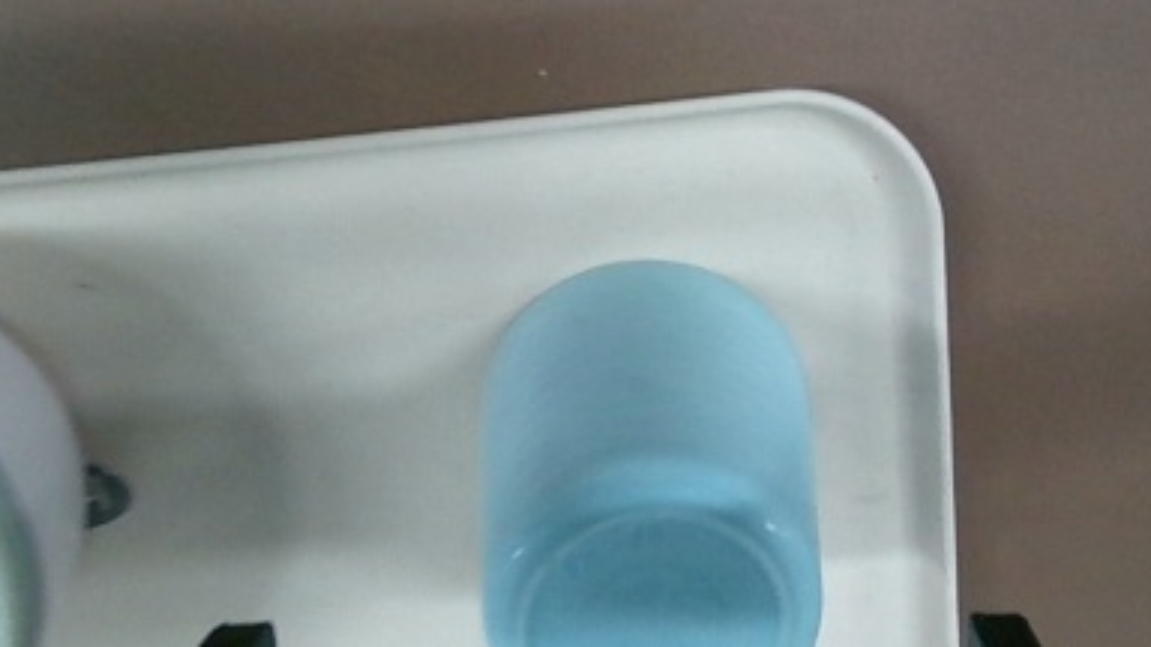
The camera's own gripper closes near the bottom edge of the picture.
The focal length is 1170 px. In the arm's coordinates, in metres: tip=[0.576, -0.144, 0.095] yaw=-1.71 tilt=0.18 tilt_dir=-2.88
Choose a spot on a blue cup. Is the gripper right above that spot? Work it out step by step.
Blue cup: at (648, 411)
Spot straight below the gripper: (627, 568)
Error right in the image ≈ 0.004 m
Error up in the image ≈ 0.015 m
Image right, in the arm's axes = (cos(yaw), sin(yaw)) = (cos(-1.71), sin(-1.71)) = (-0.139, -0.990)
Image up, in the arm's axes = (-sin(yaw), cos(yaw)) = (0.990, -0.139)
Move = error right × image right + error up × image up = 0.004 × (-0.139, -0.990) + 0.015 × (0.990, -0.139) = (0.014, -0.006) m
Goal = tip + move = (0.576, -0.144) + (0.014, -0.006) = (0.590, -0.150) m
Length of the move = √(0.014² + (-0.006)²) = 0.015 m
Lined up (within 0.02 m)? 0.015 < 0.02, so yes
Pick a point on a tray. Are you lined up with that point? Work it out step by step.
Tray: at (262, 324)
Spot straight below the gripper: (627, 568)
Error right in the image ≈ -0.080 m
Error up in the image ≈ 0.013 m
Image right, in the arm's axes = (cos(yaw), sin(yaw)) = (cos(-1.71), sin(-1.71)) = (-0.139, -0.990)
Image up, in the arm's axes = (-sin(yaw), cos(yaw)) = (0.990, -0.139)
Move = error right × image right + error up × image up = -0.080 × (-0.139, -0.990) + 0.013 × (0.990, -0.139) = (0.024, 0.077) m
Goal = tip + move = (0.576, -0.144) + (0.024, 0.077) = (0.600, -0.067) m
Length of the move = √(0.024² + 0.077²) = 0.081 m
Lined up (within 0.02 m)? 0.081 ≥ 0.02, so no
